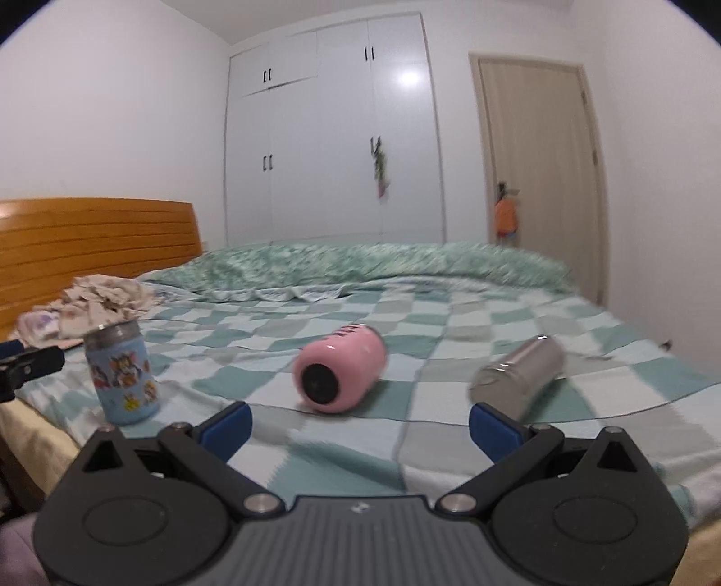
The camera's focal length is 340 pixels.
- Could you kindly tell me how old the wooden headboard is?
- I'm sorry, but I can't tell the headboard's age from a photo.
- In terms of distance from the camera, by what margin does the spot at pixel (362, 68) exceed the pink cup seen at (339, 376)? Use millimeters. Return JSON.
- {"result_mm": 1675}
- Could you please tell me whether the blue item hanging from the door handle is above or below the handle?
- Below it, but it's orange, not blue.
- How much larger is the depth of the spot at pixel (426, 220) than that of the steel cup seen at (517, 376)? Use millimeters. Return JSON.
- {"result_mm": 1903}
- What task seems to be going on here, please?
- A gripper seems to be about to pick up or arrange the cup-like containers lying or standing on the bed.
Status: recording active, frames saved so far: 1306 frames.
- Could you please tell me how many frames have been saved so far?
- So far, 1306 frames have been saved.
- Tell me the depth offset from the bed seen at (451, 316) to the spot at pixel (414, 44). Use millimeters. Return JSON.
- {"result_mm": 1090}
